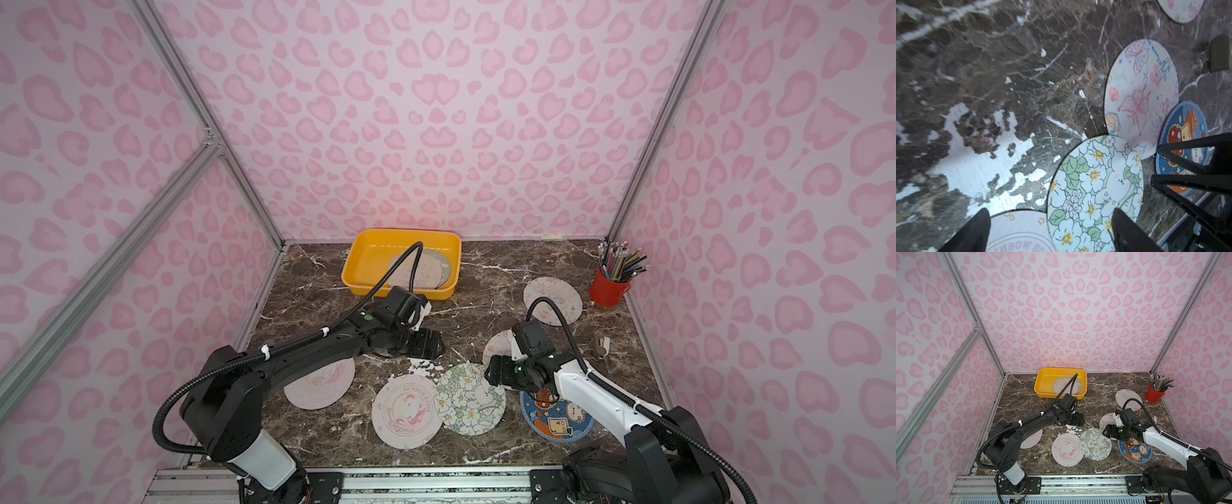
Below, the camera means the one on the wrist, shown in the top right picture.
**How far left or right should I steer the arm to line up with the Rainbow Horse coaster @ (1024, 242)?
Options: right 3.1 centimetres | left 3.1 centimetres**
left 3.1 centimetres

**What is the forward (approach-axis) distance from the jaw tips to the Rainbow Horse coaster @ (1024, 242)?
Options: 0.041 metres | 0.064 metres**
0.041 metres

